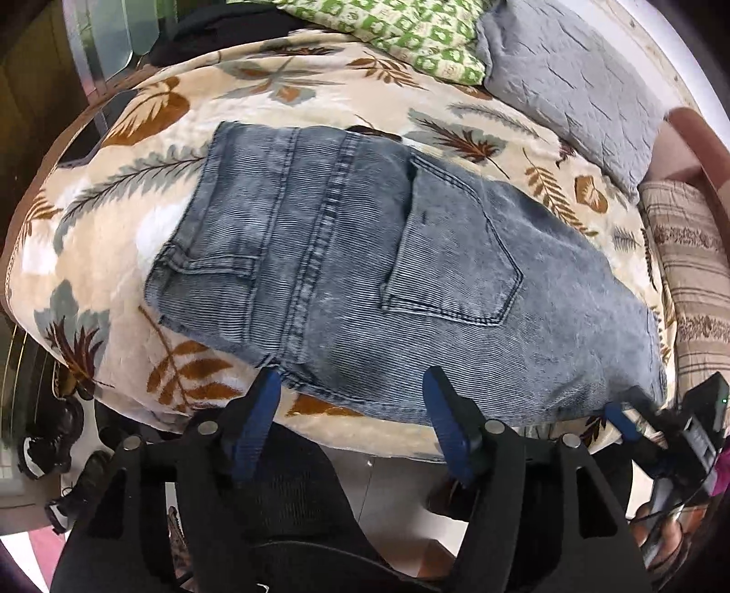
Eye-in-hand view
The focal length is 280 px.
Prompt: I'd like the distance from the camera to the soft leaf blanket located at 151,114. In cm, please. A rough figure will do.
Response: 21 centimeters

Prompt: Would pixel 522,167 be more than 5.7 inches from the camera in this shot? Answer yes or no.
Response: yes

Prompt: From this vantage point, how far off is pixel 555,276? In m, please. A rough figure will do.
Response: 0.20 meters

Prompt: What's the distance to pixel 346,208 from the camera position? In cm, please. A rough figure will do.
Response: 16 centimeters

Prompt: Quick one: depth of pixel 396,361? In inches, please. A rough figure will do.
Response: 6 inches

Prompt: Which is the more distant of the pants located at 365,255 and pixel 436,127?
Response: pixel 436,127

